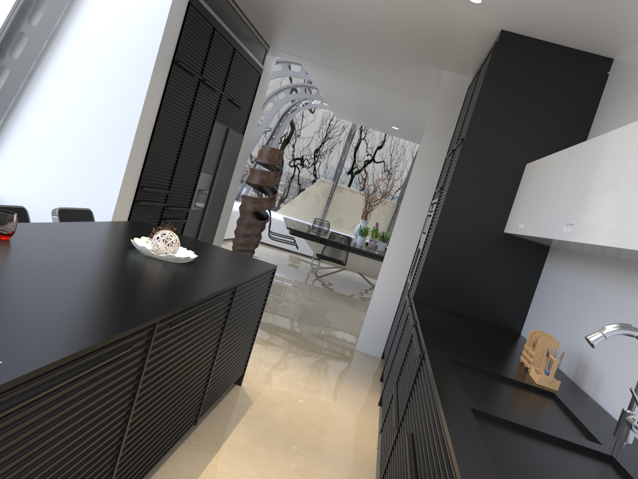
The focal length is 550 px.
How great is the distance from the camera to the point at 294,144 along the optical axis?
39.3 ft

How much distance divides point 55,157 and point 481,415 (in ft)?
12.6

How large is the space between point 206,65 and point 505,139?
2.78 meters

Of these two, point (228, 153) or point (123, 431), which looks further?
point (228, 153)

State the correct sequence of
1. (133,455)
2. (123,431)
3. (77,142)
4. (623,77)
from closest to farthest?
(123,431), (133,455), (623,77), (77,142)

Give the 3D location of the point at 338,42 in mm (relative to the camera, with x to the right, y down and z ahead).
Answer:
(197, -1975, 5551)

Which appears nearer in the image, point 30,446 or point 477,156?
point 30,446

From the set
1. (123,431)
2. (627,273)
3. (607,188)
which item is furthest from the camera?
(627,273)

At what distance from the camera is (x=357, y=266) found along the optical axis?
9.37m

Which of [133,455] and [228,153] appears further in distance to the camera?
[228,153]

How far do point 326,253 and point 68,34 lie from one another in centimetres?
565

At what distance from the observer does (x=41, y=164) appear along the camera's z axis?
4384mm

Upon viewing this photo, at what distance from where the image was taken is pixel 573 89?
12.8ft

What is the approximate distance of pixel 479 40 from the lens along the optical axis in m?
4.31

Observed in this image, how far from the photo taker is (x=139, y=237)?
10.3ft

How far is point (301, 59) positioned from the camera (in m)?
6.76

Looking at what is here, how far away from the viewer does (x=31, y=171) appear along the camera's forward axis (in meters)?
4.40

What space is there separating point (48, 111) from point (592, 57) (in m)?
4.10

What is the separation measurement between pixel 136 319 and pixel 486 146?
3.05 m

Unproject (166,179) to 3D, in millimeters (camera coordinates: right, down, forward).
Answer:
(-1387, -547, 5030)

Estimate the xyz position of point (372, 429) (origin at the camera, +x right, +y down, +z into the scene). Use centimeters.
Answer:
(36, 127, 369)

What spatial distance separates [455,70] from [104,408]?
15.3 ft

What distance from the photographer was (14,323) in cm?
138
